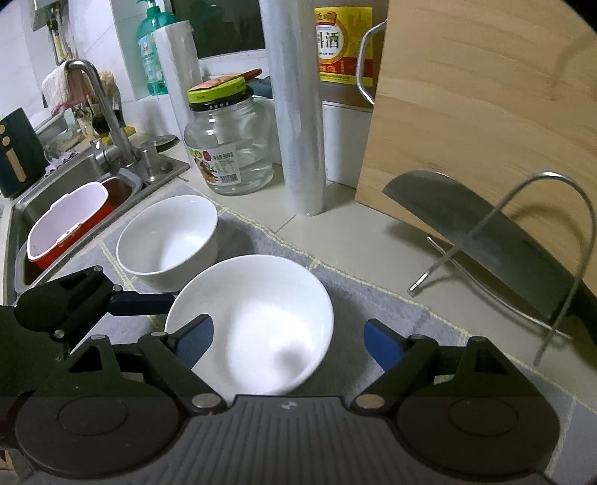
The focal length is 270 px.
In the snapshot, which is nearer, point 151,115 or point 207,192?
point 207,192

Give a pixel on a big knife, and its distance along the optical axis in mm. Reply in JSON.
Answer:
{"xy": [485, 239], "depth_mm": 164}

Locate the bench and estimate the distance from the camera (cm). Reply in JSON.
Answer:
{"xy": [347, 228], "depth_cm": 29.7}

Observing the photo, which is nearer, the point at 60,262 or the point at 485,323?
the point at 485,323

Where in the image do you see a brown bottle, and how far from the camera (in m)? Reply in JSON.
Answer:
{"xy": [343, 49], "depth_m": 0.231}

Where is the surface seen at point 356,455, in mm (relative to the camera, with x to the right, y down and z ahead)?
(11, 34, 38)

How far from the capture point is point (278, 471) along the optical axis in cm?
3.4

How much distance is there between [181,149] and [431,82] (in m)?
0.492

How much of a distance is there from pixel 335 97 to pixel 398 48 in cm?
13.0

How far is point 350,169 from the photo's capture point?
0.331m

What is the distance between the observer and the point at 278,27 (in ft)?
0.570

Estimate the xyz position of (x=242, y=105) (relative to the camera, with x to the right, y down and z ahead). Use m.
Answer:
(-0.054, -0.175, 0.290)

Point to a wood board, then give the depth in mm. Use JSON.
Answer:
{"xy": [485, 105], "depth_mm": 134}

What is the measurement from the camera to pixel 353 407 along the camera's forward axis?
5.4 centimetres

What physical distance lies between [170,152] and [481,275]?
568 mm

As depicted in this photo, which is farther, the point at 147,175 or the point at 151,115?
the point at 151,115

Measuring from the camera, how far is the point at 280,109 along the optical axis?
0.783ft

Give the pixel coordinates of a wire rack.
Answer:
[552, 239]

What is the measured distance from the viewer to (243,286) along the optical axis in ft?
0.698

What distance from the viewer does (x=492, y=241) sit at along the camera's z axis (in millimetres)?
161

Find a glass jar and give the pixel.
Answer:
(230,142)

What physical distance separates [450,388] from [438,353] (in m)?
0.030

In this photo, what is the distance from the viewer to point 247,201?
0.348 metres
